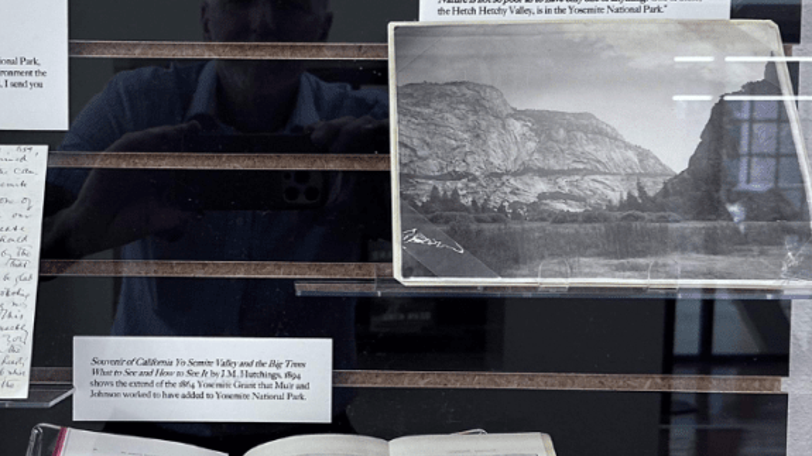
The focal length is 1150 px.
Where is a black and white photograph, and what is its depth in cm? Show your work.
Position in the image: (600, 154)
Endpoints: (393, 140), (809, 175)
Size in the image = sqrt((809 - 393)^2 + (175 - 140)^2) = 417 px
Real size: about 24.4 cm
Depth = focal length * real size / size in the image = 1150 * 24.4 / 417 = 67.3 cm
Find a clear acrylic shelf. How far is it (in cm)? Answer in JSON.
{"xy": [537, 291], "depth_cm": 65.6}
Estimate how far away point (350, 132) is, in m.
0.71
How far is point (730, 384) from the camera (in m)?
0.72
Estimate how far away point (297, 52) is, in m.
0.71
